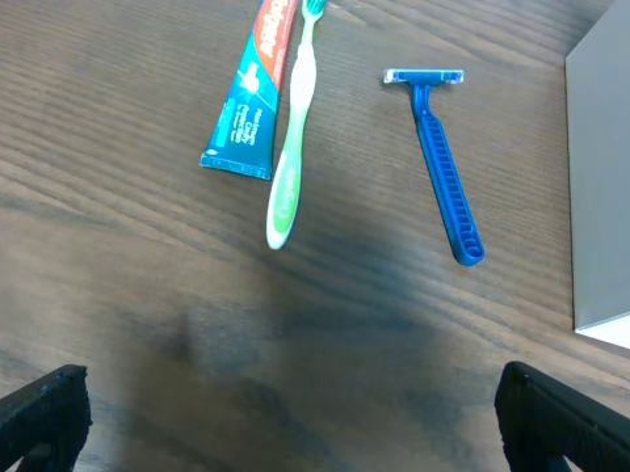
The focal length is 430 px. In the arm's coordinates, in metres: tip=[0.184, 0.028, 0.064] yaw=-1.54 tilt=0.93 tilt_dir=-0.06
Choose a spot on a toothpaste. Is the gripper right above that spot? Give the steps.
Toothpaste: pixel (255, 91)
Going straight down, the gripper lands at: (257, 414)
Offset right in the image ≈ -0.008 m
Offset up in the image ≈ 0.151 m
Image right, in the arm's axes = (cos(yaw), sin(yaw)) = (cos(-1.54), sin(-1.54)) = (0.031, -1.000)
Image up, in the arm's axes = (-sin(yaw), cos(yaw)) = (1.000, 0.031)
Move = offset right · image right + offset up · image up = -0.008 · (0.031, -1.000) + 0.151 · (1.000, 0.031) = (0.151, 0.013) m
Target = tip + move = (0.184, 0.028) + (0.151, 0.013) = (0.335, 0.041) m
Distance to move = √(0.151² + 0.013²) = 0.152 m
Lined up (within 0.02 m)? 0.152 ≥ 0.02, so no
